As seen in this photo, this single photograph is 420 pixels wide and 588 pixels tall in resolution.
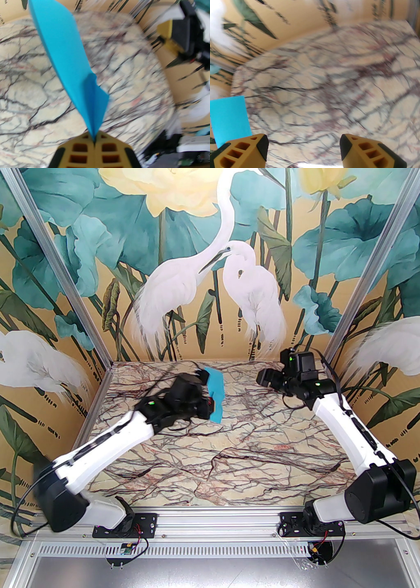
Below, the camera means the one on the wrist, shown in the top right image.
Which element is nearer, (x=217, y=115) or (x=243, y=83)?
(x=217, y=115)

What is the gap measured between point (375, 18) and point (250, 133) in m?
0.567

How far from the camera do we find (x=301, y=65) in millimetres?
414

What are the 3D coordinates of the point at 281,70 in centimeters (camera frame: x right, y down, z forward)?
(-10.1, -6.1, 45.9)

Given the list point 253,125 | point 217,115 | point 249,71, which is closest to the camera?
point 217,115

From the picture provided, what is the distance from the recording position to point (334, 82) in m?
0.338

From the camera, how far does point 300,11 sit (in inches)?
13.20

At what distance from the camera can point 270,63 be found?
0.506 meters

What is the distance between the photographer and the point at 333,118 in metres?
0.311

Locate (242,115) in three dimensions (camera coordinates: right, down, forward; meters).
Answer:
(-0.132, 0.065, 0.200)

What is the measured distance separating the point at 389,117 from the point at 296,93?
0.321 metres

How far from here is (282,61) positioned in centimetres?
47.1

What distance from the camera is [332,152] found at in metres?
0.279

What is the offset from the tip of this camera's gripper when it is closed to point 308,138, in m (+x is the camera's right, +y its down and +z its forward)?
(0.009, 0.126, 0.238)

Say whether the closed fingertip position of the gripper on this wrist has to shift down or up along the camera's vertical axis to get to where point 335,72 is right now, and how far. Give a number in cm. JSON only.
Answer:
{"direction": "up", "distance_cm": 8.9}

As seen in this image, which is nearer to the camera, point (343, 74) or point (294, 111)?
point (343, 74)

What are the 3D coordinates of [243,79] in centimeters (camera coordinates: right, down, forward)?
(-37.4, -3.3, 59.8)

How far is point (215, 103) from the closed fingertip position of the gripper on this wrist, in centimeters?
19.8

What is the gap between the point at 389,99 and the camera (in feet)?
0.793

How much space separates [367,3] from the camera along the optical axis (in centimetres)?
25.8

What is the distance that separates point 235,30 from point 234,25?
0.040 meters

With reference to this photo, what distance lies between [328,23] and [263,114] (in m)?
0.475

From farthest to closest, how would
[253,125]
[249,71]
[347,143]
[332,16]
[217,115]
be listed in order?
[249,71], [253,125], [332,16], [217,115], [347,143]

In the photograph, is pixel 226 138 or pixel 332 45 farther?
pixel 332 45

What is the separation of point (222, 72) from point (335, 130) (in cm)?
85.1

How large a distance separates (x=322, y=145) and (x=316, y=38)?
39.0cm

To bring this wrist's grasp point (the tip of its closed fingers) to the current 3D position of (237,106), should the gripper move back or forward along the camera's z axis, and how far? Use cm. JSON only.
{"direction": "forward", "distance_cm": 10.6}
